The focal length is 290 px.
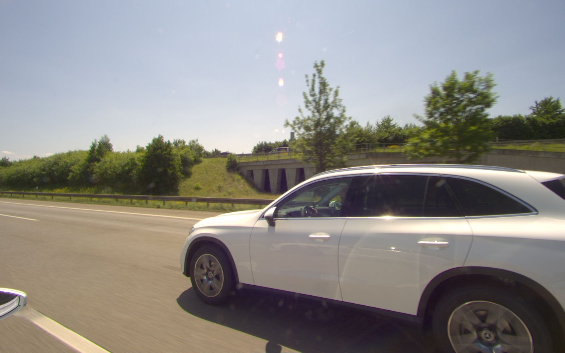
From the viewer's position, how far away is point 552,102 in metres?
44.3

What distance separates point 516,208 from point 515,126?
54.8 m

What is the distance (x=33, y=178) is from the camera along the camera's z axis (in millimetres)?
55110

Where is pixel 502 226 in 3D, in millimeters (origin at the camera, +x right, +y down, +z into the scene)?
(1739, 337, 2285)

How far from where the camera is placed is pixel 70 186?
163 feet

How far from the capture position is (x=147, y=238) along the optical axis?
27.1 feet

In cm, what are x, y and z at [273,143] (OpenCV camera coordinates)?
(-213, -838, 6516)

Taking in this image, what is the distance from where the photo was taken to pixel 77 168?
45.2 metres

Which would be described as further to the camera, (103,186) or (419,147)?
(103,186)

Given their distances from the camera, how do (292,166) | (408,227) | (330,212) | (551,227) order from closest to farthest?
(551,227), (408,227), (330,212), (292,166)

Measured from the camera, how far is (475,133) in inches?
662

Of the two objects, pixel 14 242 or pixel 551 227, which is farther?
pixel 14 242

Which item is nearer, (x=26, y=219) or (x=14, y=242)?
(x=14, y=242)

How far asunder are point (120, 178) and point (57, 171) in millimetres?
18694

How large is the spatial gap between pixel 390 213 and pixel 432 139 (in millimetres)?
17197

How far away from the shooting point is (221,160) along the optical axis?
50.3 metres

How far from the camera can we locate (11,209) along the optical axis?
717 inches

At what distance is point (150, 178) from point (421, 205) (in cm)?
3765

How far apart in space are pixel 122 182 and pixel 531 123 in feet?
201

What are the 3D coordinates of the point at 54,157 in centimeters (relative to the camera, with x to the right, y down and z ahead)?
(-4434, -461, 5608)

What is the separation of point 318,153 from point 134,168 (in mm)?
27125

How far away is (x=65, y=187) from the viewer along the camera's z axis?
48875 millimetres

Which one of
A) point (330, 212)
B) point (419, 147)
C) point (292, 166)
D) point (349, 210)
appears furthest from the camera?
point (292, 166)
